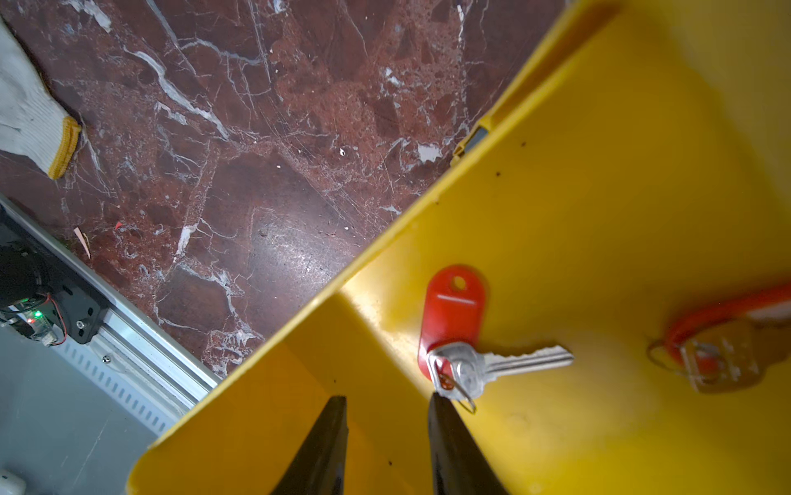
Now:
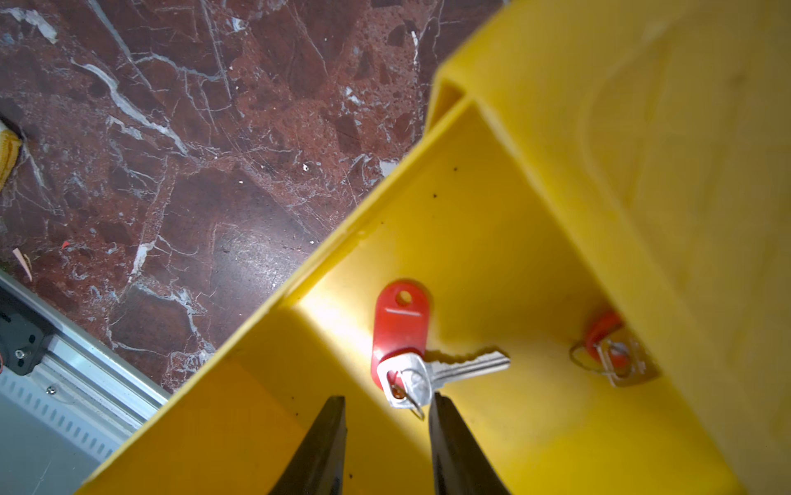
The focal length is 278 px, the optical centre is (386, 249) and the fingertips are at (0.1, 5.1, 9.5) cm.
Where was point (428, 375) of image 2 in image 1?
[480, 367]
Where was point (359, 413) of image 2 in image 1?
[403, 401]
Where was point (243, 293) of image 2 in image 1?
[279, 277]
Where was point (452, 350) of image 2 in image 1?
[508, 342]
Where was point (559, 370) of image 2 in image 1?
[632, 370]
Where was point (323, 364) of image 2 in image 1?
[369, 349]
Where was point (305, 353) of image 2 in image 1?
[351, 337]
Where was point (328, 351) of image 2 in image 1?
[374, 336]
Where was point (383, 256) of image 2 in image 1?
[438, 240]
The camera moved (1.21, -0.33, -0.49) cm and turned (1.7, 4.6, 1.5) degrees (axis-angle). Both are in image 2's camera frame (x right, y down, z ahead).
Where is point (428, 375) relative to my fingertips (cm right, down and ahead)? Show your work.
Same point in image 1: (480, 367)
Lens distortion: small
Corrected for the turn = (480, 367) rotated by (-1.7, -4.6, -1.5) degrees = (460, 372)
Parallax in x = 460 - 428 = 32 px
Pixels from centre = 460 - 386 = 74 px
Depth = (focal length × move right - pixels from centre × move ahead) / parallax = (278 × 1.21 - 74 × (-0.49)) / 32 = (336.38 - (-36.26)) / 32 = 372.64 / 32 = 11.6 cm
Right of the camera ≈ 1.8 cm
Down from the camera ≈ 4.9 cm
From the fingertips = (right, down, depth) - fingertips = (1.8, 4.9, 11.6) - (0.1, 5.1, 9.5) = (1.7, -0.2, 2.1) cm
Between the fingers? no
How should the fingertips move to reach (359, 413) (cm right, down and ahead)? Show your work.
Same point in image 1: (403, 401)
Lens distortion: small
Corrected for the turn = (403, 401) rotated by (-1.7, -4.6, -1.5) degrees = (385, 411)
Parallax in x = 385 - 359 = 26 px
Pixels from centre = 385 - 386 = -1 px
Depth = (focal length × move right - pixels from centre × move ahead) / parallax = (278 × 1.21 - (-1) × (-0.49)) / 26 = (336.38 - 0.49) / 26 = 335.89 / 26 = 12.9 cm
Right of the camera ≈ -1.2 cm
Down from the camera ≈ 7.1 cm
From the fingertips = (right, down, depth) - fingertips = (-1.2, 7.1, 12.9) - (0.1, 5.1, 9.5) = (-1.3, 2.0, 3.4) cm
Between the fingers? no
